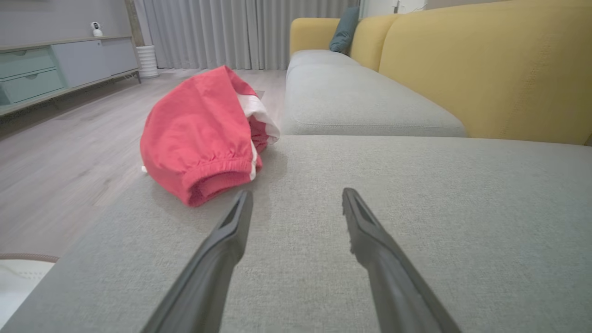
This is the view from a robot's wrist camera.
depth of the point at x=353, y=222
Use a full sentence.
From the look of it, the point at x=353, y=222 is 8.8 cm from the camera.

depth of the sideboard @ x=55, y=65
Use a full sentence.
From the look of it, the sideboard @ x=55, y=65 is 160.0 cm from the camera.

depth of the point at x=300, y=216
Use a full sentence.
From the look of it, the point at x=300, y=216 is 26.3 cm from the camera.

